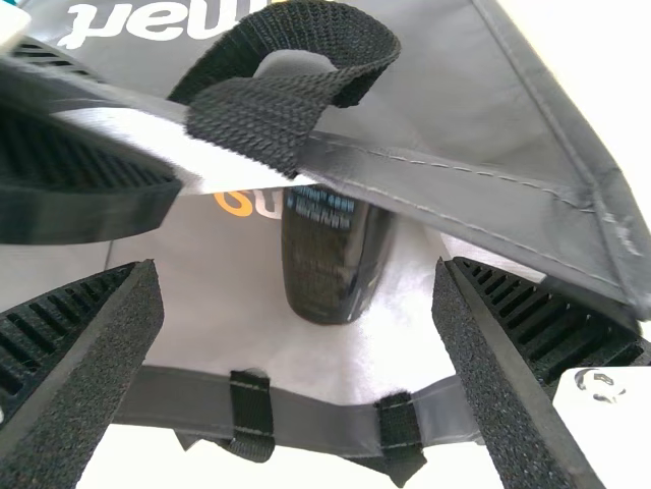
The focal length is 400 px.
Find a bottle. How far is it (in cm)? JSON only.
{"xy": [338, 236], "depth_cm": 22.3}
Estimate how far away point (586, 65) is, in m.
0.311
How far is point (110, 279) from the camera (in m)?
0.099
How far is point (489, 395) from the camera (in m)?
0.079
